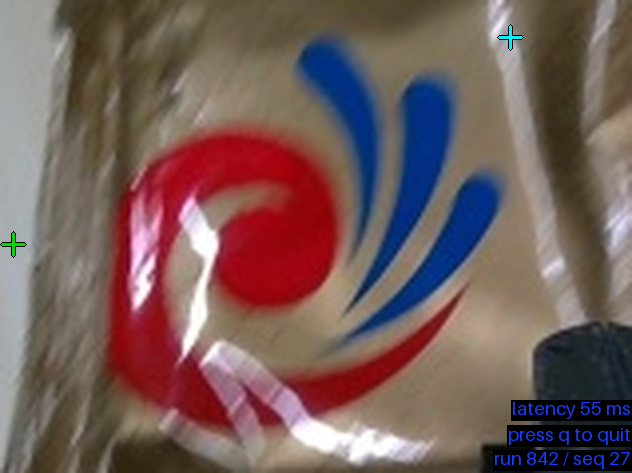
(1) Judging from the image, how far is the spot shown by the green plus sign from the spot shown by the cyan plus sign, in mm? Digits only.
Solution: 100
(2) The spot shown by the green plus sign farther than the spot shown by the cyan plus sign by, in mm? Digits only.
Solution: 26
